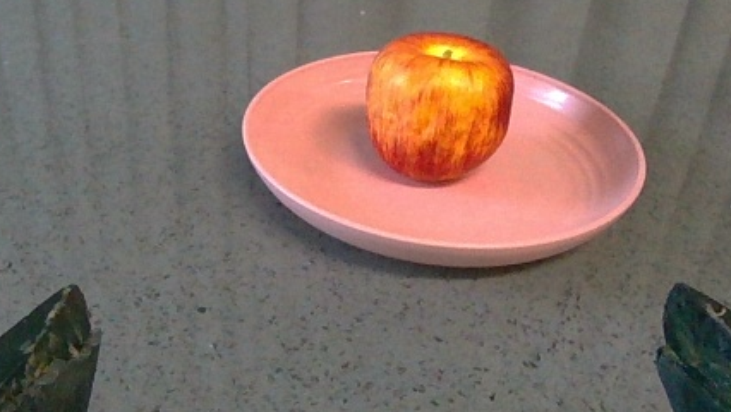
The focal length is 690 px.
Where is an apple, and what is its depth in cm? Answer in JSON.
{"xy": [438, 90], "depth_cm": 30.0}
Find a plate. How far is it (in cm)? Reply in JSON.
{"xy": [565, 174], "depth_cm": 34.4}
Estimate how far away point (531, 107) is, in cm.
39.1
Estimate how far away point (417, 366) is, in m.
0.241
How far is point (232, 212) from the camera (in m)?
0.322
